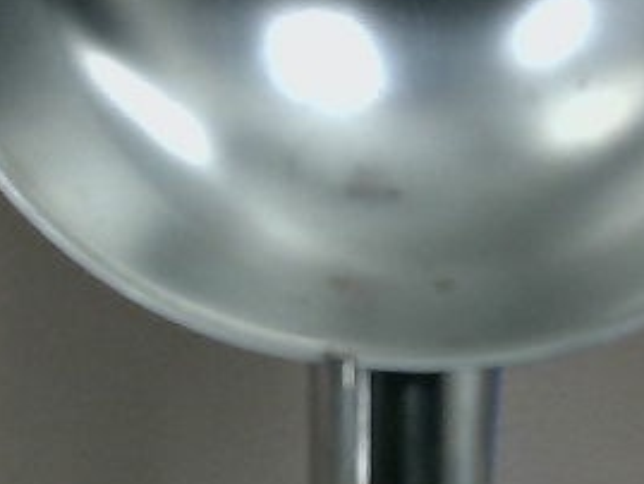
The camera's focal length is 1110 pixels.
<question>How far is point (283, 389) to point (142, 161)? Measure in inches.</question>
<answer>9.8 inches</answer>
<question>Find the depth of point (137, 264). Measure in inches.</question>
<answer>4.5 inches</answer>
<question>How far would I have to move to get from point (405, 49) to point (137, 264) in a straight line? Measure in inches.</question>
<answer>1.8 inches</answer>
<question>If I'm looking through this camera, how far away is point (209, 305)? Measure in inches.</question>
<answer>4.5 inches</answer>
<question>So how far away from us is point (283, 389) in this picture? Measure in inches.</question>
<answer>14.5 inches</answer>
<question>What distance separates point (405, 49) from the camera? Measure in inches.</question>
<answer>5.4 inches</answer>
<question>Depth reading at point (142, 161)? Measure in inches.</question>
<answer>5.0 inches</answer>
